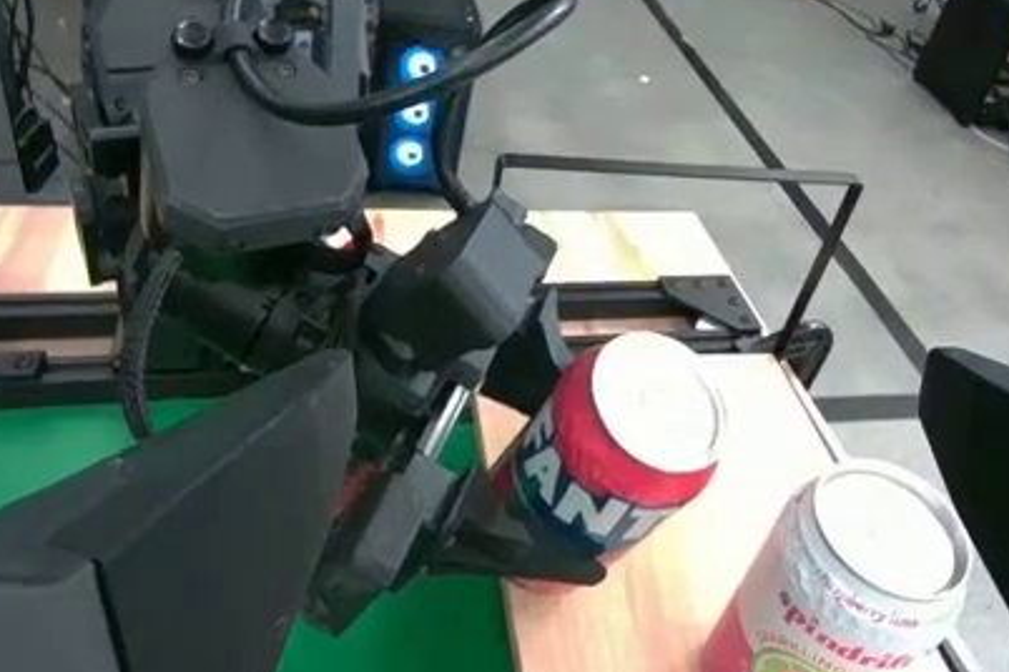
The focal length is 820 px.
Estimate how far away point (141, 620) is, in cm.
6.2
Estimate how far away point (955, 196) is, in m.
2.659
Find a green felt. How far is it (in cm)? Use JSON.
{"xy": [420, 658], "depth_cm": 36.9}
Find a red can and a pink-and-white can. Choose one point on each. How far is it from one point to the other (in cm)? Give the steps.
Red can: pixel (611, 460), depth ≈ 27.1 cm
Pink-and-white can: pixel (844, 608), depth ≈ 25.8 cm
Difference across the image ≈ 8.6 cm
Depth difference = 27.1 - 25.8 = 1.3 cm
Straight-line distance = sqrt(difference across the image^2 + depth difference^2) = sqrt(8.6^2 + 1.3^2) = 8.7 cm
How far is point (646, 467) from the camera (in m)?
0.269
